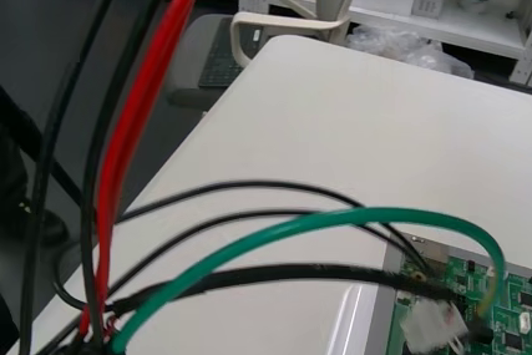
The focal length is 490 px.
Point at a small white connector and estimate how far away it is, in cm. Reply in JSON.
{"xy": [436, 329], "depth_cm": 28.2}
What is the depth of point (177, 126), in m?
1.97
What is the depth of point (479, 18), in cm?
263.1
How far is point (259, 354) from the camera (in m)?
0.42
